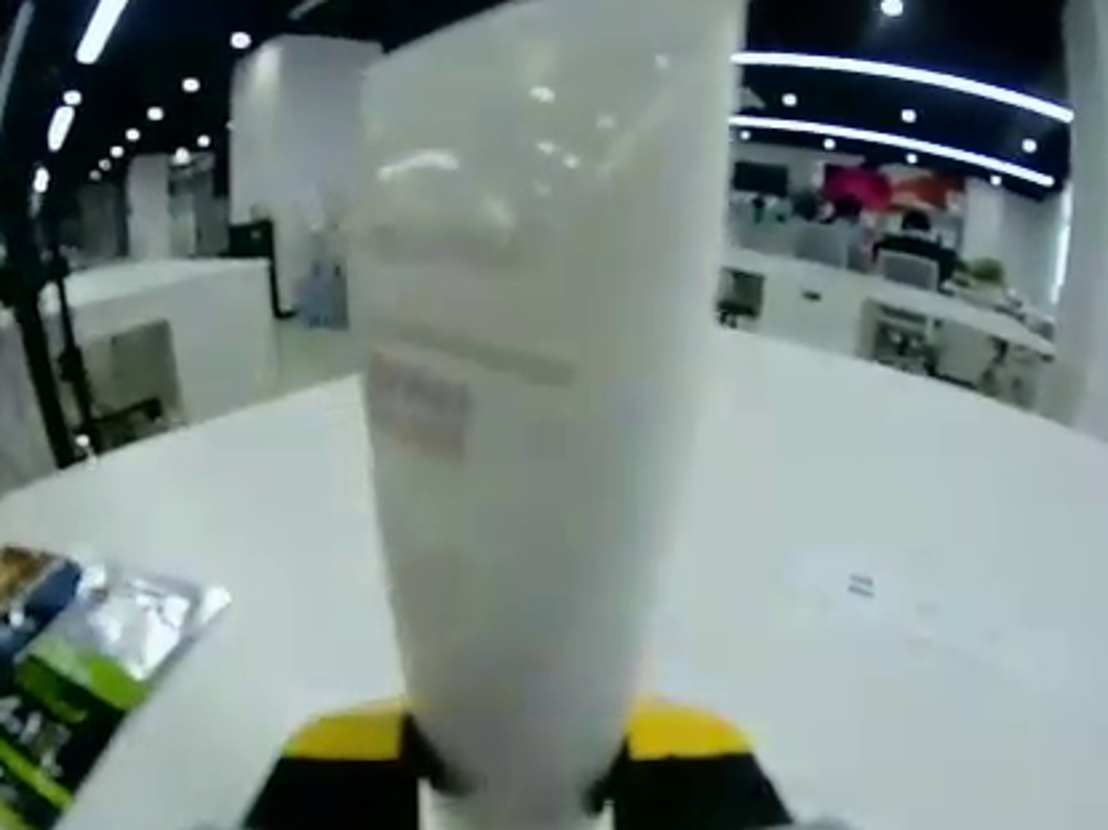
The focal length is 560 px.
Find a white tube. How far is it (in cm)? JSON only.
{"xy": [535, 228], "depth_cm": 4.5}
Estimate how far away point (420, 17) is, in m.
3.44
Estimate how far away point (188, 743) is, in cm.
15.8
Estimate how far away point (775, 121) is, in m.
4.17
